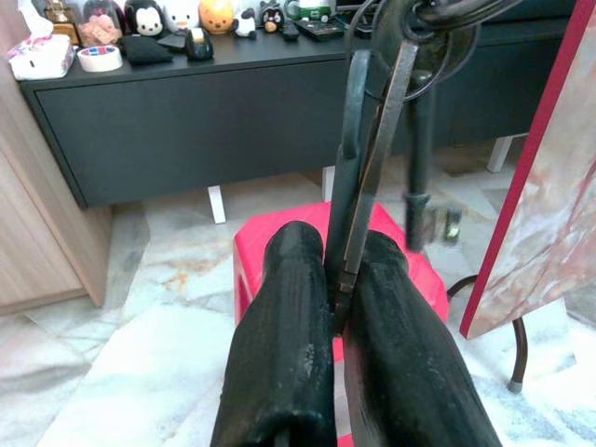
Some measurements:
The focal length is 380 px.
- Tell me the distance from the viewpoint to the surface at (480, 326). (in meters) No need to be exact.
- approximately 0.67 m
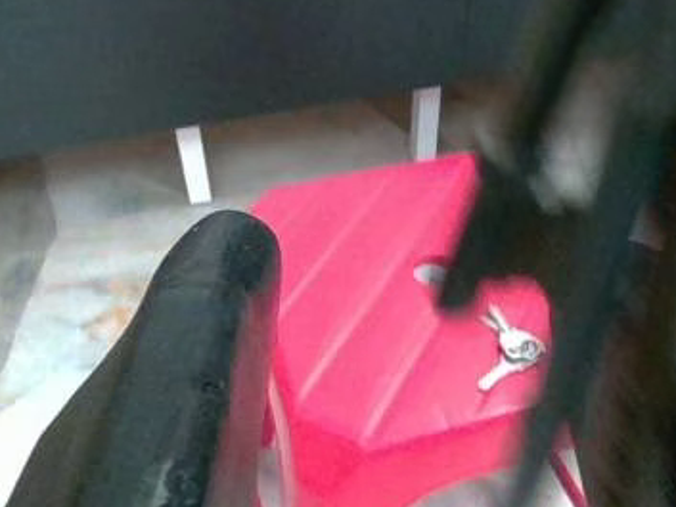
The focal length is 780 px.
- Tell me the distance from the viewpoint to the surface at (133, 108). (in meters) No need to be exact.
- approximately 1.02 m
